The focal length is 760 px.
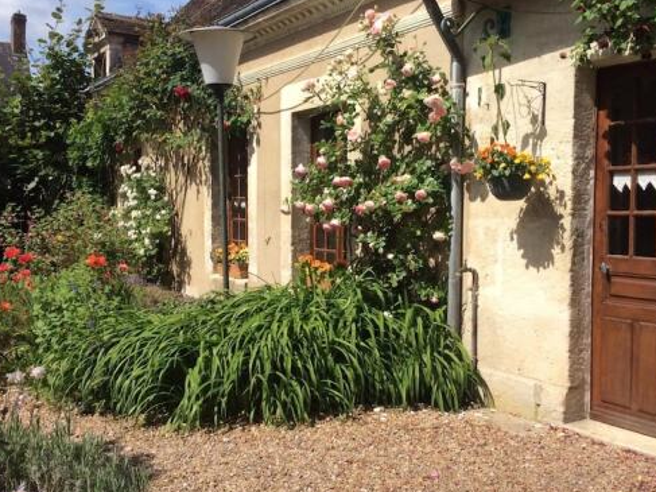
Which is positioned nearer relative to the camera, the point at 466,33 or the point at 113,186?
the point at 466,33

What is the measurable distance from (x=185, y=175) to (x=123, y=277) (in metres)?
3.21

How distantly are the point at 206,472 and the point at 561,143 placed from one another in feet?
9.87

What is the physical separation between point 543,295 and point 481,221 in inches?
31.6

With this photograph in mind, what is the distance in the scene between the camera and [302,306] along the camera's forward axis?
5878mm

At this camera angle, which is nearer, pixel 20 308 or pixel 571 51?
pixel 571 51

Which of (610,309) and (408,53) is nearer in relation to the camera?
(610,309)

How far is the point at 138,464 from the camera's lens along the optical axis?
436 centimetres

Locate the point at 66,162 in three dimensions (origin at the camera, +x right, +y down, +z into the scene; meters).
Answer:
(-4.82, -1.54, 14.19)

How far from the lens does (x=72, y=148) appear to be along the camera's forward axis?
527 inches

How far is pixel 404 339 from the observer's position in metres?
5.54

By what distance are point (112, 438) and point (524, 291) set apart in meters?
2.92

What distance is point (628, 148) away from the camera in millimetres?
4743

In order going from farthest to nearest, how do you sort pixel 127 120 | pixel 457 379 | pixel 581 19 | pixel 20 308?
pixel 127 120 → pixel 20 308 → pixel 457 379 → pixel 581 19

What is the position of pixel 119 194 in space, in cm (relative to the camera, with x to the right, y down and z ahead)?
(-336, -83, 1235)

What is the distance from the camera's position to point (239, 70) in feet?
30.7

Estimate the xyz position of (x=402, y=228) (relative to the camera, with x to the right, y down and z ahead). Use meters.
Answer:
(0.60, -0.14, 6.14)

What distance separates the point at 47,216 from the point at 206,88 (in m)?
5.10

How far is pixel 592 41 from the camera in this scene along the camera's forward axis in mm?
4539

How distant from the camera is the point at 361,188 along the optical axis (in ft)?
20.7

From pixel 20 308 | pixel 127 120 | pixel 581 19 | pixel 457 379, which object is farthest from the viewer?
pixel 127 120

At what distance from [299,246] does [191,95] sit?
2.79 metres

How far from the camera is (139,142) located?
11987mm
